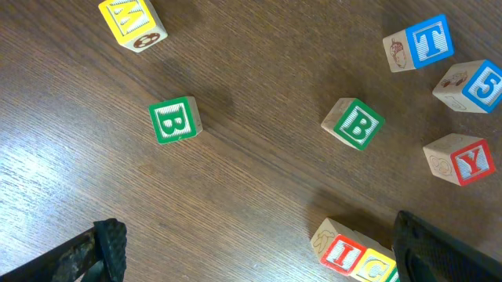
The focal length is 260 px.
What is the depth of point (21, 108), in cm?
21.4
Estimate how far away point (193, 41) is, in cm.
20.9
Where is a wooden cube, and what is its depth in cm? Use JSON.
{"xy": [457, 153], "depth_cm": 20.0}
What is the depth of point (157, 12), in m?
0.205
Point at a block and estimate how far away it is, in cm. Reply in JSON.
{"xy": [467, 89], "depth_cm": 19.1}
